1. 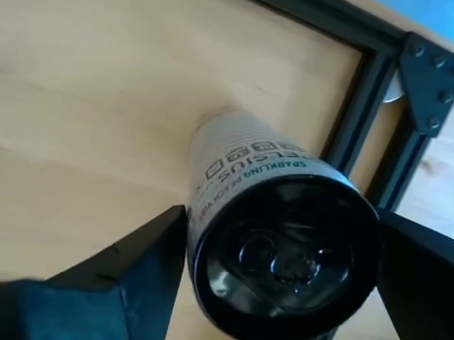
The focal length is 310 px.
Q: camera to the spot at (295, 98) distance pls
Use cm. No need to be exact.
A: 22 centimeters
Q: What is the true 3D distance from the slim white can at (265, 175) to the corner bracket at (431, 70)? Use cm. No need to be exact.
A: 20 centimeters
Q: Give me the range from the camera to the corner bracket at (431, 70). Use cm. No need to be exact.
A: 21 centimeters
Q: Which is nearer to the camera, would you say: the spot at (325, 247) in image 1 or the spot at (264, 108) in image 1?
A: The spot at (325, 247) in image 1
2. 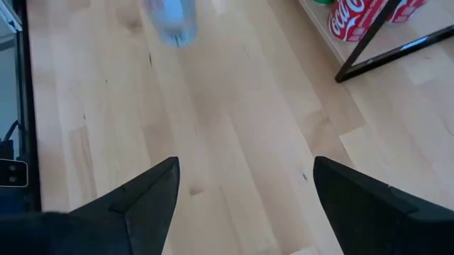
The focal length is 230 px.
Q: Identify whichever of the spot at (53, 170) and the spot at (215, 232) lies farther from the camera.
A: The spot at (53, 170)
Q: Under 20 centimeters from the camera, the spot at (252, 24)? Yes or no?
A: No
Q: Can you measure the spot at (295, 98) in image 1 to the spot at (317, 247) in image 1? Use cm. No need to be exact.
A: 16 centimeters
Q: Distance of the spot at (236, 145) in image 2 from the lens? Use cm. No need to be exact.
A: 36 centimeters
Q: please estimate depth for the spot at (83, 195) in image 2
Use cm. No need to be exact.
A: 36 centimeters
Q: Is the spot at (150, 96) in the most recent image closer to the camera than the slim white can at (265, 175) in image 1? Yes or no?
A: No
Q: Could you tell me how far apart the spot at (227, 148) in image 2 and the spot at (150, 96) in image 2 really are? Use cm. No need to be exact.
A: 16 centimeters
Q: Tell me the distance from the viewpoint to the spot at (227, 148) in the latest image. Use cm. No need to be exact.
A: 36 centimeters
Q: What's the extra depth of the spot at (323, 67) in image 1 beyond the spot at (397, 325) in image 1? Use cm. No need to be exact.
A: 14 centimeters
